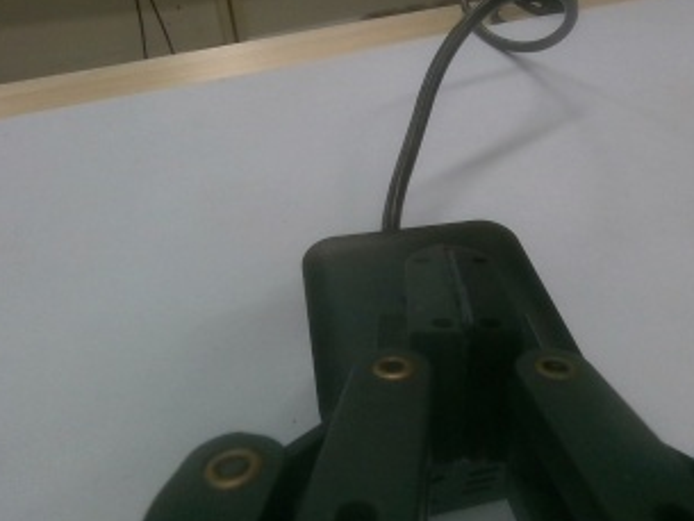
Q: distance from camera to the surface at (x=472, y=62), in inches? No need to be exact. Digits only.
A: 13
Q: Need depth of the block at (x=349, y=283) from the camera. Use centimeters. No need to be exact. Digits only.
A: 10
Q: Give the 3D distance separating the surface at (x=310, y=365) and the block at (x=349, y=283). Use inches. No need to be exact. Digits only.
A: 3
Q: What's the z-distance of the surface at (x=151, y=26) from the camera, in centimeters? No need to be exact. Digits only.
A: 125
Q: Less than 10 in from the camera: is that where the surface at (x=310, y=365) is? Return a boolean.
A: true
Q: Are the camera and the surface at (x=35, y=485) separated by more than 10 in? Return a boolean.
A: false
